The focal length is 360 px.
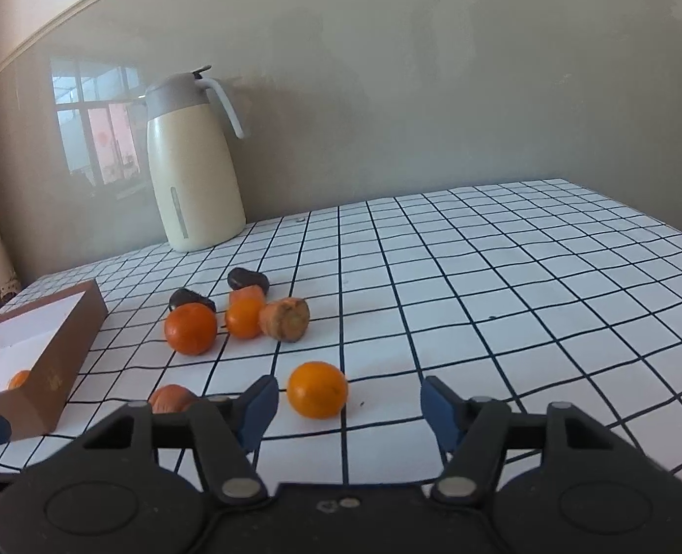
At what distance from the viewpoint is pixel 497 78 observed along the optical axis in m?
0.531

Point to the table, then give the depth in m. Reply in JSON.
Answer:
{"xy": [530, 282], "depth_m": 0.280}

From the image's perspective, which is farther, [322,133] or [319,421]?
[322,133]

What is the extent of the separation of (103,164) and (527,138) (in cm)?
79.5

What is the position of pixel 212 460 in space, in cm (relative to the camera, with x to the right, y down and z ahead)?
(-2.6, 3.6, 6.3)

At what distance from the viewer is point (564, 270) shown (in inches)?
11.28

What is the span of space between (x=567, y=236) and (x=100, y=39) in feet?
2.748

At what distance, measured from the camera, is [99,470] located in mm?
51

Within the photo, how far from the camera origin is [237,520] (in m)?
0.047

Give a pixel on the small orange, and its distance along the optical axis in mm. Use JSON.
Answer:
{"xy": [318, 390], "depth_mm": 180}

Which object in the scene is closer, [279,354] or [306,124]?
[279,354]

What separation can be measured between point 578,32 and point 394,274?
63.9 centimetres

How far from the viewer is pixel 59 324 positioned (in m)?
0.355

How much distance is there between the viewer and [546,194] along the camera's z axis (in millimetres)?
507

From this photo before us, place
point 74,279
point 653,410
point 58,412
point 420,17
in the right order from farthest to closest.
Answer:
point 74,279, point 420,17, point 58,412, point 653,410

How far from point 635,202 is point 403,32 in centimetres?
59.9

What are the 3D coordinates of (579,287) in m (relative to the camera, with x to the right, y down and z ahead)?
(0.196, 0.006, 0.257)

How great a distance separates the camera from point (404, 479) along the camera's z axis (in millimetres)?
144

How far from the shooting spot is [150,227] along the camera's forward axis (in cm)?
63.0
